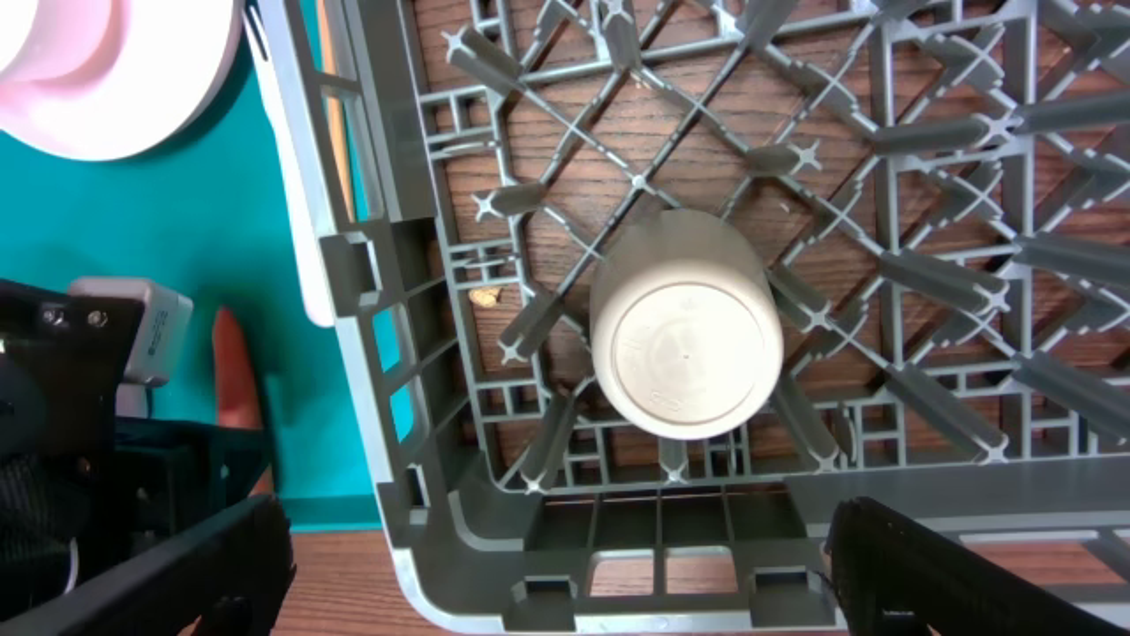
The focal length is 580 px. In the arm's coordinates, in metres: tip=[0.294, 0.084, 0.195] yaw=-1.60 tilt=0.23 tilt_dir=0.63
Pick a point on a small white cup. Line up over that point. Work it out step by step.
Small white cup: at (685, 350)
Spot straight below the gripper: (599, 363)
Offset right in the image ≈ 0.025 m
Offset up in the image ≈ 0.006 m
Image right, in the arm's axes = (cos(yaw), sin(yaw)) = (cos(-1.60), sin(-1.60)) = (-0.029, -1.000)
Image up, in the arm's axes = (-sin(yaw), cos(yaw)) = (1.000, -0.029)
Move = offset right · image right + offset up · image up = 0.025 · (-0.029, -1.000) + 0.006 · (1.000, -0.029) = (0.005, -0.025) m
Goal = tip + move = (0.294, 0.084) + (0.005, -0.025) = (0.299, 0.059) m
Length of the move = √(0.005² + (-0.025)²) = 0.025 m
Lined up before the move (within 0.02 m)? 0.025 ≥ 0.02, so no
